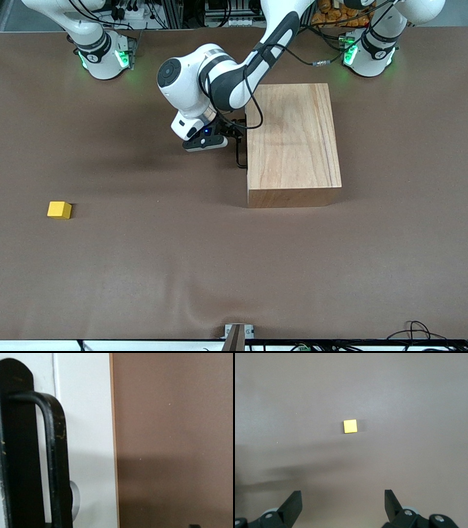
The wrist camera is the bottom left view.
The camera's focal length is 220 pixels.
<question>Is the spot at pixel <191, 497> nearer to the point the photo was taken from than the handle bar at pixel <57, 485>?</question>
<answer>No</answer>
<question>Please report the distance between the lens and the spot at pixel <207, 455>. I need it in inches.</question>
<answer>That's 9.7 inches.</answer>
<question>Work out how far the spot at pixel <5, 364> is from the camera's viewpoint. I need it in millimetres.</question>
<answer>It's 140 millimetres away.</answer>
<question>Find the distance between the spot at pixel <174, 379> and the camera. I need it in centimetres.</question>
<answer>Estimated at 25.9 centimetres.</answer>
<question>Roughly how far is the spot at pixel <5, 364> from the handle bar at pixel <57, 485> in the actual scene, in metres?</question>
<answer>I'd say 0.078 metres.</answer>
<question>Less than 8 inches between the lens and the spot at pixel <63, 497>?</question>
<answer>Yes</answer>
